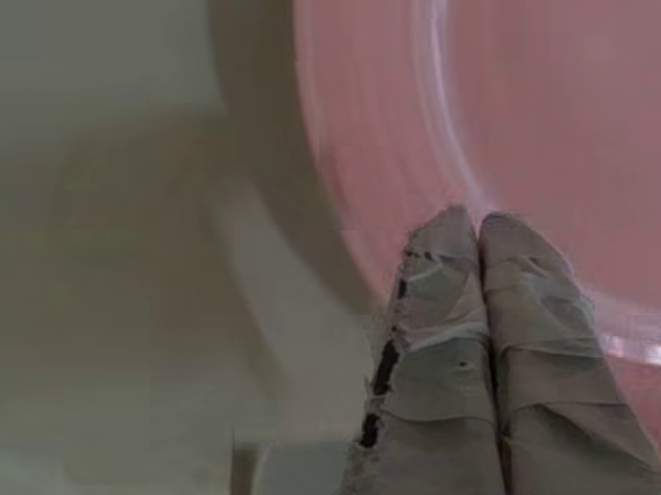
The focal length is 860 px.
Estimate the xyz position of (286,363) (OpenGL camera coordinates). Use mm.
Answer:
(-10, -26, -195)

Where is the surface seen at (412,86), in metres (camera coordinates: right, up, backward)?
(0.017, 0.033, -0.178)

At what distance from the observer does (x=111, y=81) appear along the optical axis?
0.174 metres

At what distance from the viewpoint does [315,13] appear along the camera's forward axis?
0.163 m

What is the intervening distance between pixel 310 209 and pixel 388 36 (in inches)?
1.53

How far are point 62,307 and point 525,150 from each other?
0.105 m

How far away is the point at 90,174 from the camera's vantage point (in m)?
0.180

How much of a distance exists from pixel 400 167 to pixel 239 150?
0.033 m

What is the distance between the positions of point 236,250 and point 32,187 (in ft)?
0.140

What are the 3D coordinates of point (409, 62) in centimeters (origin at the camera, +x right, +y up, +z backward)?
(1.6, 3.8, -17.6)

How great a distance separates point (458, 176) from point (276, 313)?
0.050m

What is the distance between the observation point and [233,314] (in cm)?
19.1

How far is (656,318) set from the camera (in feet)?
0.655

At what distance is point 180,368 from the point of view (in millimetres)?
194

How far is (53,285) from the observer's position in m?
0.186

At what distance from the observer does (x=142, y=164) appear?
0.590 feet

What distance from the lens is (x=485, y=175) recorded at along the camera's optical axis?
18.8 cm
